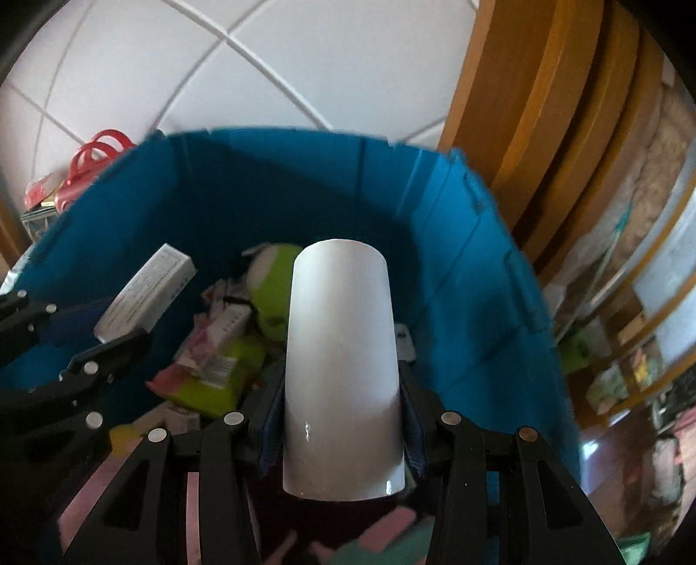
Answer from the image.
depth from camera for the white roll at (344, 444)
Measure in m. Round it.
0.08 m.
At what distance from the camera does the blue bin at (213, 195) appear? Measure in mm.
320 mm.
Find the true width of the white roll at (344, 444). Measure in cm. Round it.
4 cm.
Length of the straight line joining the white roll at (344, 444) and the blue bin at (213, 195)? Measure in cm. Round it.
36 cm.
